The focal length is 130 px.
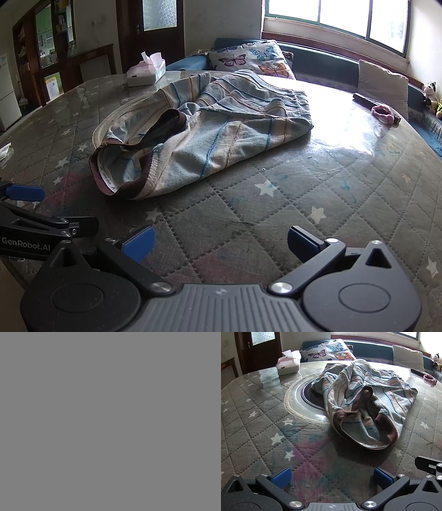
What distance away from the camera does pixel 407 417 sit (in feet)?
0.79

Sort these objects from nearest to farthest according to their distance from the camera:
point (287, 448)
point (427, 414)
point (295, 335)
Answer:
point (287, 448), point (427, 414), point (295, 335)

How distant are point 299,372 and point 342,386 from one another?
0.845 feet

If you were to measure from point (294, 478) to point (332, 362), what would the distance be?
0.55 m

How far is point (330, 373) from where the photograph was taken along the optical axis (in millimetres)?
347

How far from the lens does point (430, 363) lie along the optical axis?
1.62m

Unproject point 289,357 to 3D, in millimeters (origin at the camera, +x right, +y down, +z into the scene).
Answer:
(-164, -257, 437)

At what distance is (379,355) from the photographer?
1.69 m

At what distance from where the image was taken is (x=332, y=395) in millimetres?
222

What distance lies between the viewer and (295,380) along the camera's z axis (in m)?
0.39

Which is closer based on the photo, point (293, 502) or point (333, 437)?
point (293, 502)

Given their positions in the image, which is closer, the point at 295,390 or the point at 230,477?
the point at 230,477

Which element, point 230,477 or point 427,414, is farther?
point 427,414

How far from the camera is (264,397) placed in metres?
0.32

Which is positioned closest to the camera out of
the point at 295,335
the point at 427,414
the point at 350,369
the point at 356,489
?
the point at 356,489

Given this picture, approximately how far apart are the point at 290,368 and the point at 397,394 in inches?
15.06

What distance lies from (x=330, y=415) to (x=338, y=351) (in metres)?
1.55

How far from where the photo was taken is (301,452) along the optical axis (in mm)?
177

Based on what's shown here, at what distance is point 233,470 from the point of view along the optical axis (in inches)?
5.77

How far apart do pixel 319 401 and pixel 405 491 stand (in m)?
0.24

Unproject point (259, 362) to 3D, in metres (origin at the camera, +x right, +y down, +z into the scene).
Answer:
(-1.294, -1.128, 1.889)

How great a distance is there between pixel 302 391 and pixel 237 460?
23.4 centimetres

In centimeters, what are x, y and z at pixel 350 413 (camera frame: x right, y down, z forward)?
(3.0, -1.3, 20.4)
